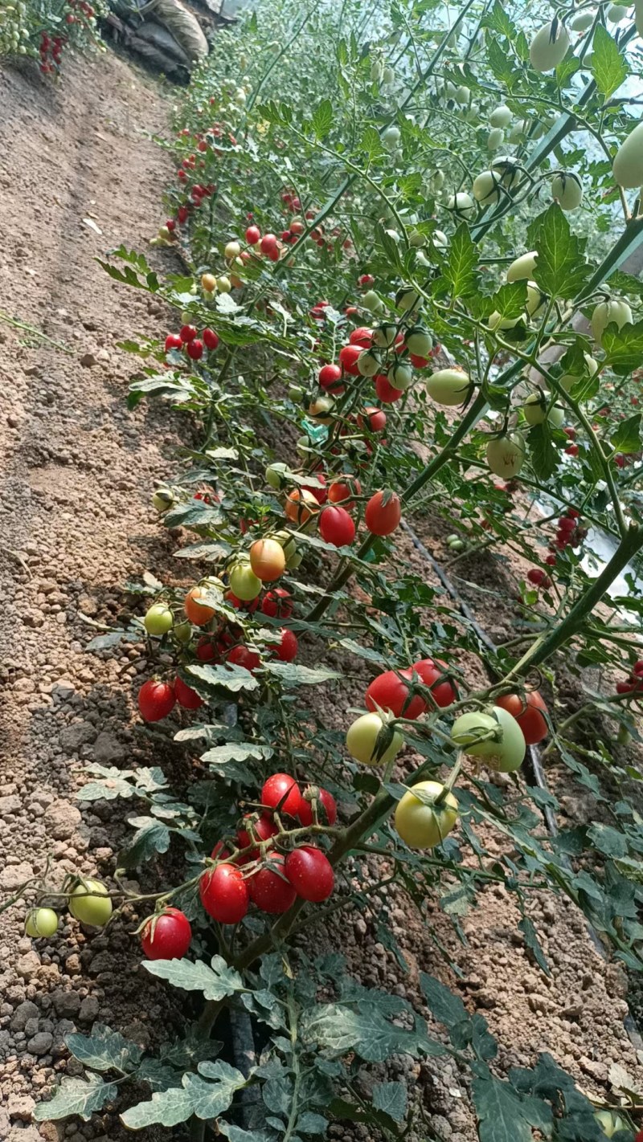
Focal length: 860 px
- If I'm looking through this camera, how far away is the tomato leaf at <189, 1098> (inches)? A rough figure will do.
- The depth is 20 inches.
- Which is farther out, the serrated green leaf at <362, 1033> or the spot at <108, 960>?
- The spot at <108, 960> sits farther back.
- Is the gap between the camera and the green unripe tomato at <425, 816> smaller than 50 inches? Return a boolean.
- true
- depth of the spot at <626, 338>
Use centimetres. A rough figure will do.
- I'd estimate 50 centimetres.
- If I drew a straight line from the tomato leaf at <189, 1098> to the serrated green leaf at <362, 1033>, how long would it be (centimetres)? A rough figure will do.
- ~11 centimetres
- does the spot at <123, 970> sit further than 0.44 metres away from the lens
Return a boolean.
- true
